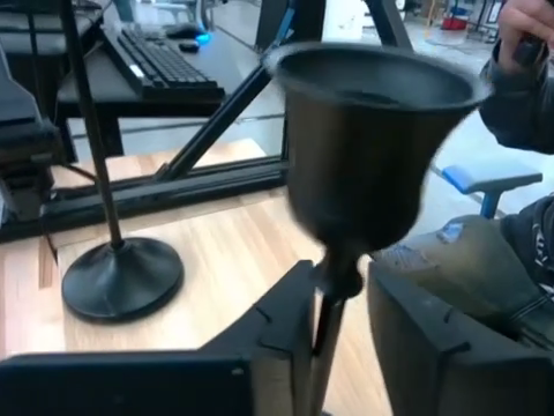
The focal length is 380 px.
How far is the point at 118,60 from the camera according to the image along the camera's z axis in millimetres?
984

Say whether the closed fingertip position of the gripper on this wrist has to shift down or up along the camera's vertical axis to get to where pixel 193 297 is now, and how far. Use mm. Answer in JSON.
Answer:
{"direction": "down", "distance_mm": 37}

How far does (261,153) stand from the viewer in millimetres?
728

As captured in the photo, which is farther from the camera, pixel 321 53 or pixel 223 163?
pixel 223 163

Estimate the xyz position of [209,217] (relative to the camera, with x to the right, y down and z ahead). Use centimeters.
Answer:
(-5.5, 0.8, 31.6)

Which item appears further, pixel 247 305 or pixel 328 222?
pixel 247 305

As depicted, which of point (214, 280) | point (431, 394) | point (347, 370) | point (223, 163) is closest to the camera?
point (431, 394)

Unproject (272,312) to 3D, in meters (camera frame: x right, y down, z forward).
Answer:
(-0.001, 0.020, 0.073)

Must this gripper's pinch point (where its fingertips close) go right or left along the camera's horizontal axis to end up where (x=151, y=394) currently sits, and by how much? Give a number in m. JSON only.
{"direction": "left", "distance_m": 0.032}

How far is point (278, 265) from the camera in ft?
0.887

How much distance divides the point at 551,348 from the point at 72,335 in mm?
638

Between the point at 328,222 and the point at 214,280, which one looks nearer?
the point at 328,222

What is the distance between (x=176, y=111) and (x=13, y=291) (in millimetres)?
517

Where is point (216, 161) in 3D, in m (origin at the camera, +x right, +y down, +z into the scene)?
(-0.107, -0.084, 0.688)

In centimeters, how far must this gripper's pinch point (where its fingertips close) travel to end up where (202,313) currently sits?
14.6

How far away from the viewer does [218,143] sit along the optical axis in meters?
0.750

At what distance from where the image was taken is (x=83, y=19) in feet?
3.562

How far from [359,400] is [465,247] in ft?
2.058

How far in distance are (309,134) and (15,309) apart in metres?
0.472

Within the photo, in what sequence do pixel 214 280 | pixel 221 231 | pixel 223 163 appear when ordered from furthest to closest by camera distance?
pixel 223 163 > pixel 221 231 > pixel 214 280

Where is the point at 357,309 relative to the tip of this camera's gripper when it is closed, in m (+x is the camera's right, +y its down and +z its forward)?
(0.032, 0.045, 0.129)

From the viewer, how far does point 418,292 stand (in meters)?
0.081

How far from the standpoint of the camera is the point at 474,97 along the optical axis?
62mm

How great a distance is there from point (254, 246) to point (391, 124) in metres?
0.235

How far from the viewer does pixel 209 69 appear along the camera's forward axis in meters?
1.046

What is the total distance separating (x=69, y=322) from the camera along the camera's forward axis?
22.4 centimetres
